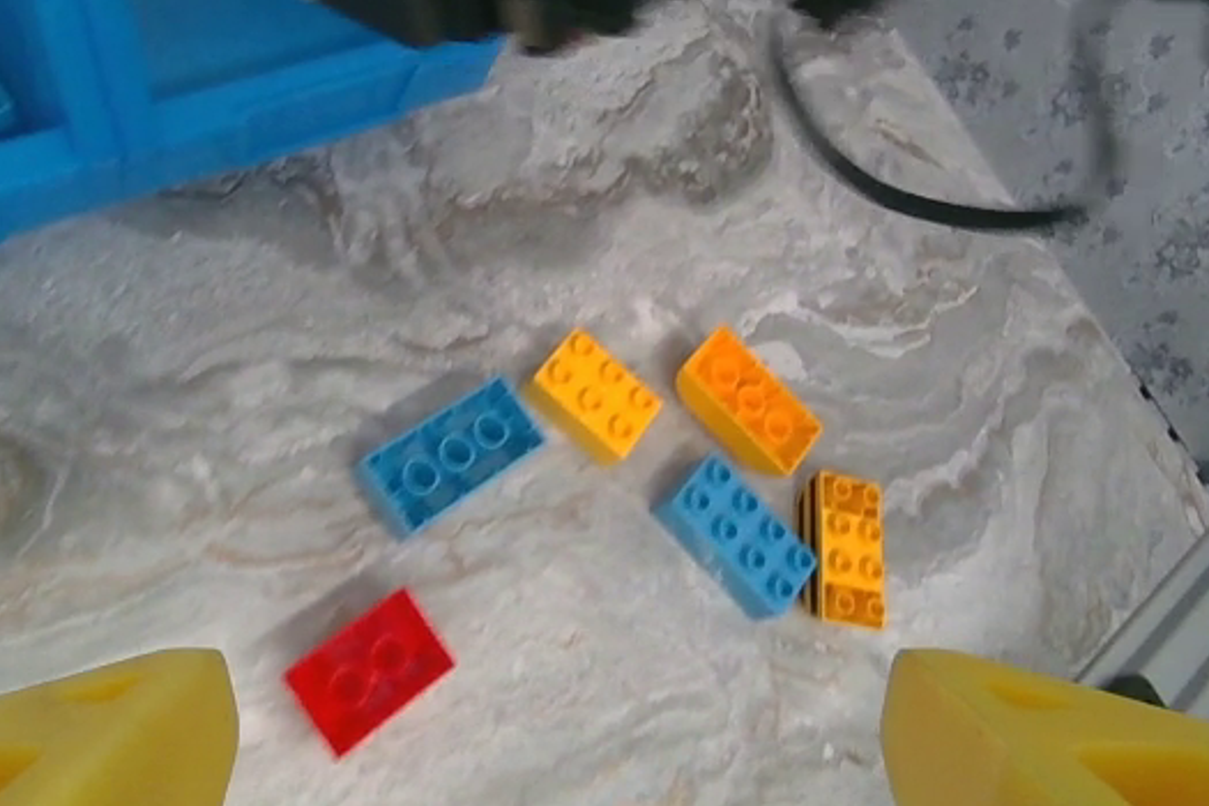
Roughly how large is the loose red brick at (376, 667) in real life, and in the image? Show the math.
True size ≈ 4.6 cm
Edges: (309, 717), (432, 627)
Size in pixels = √((432 - 309)² + (717 - 627)²) = 152 px
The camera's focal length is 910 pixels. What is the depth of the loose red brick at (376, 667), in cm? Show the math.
Distance from the camera = focal length × true size / size in pixels = 910 × 4.6 / 152 = 27.5 cm
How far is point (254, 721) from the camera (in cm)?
28.9
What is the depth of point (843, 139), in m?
0.502
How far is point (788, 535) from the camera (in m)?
0.370
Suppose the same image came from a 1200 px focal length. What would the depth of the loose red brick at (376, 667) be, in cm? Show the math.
Distance from the camera = focal length × true size / size in pixels = 1200 × 4.6 / 152 = 36.3 cm
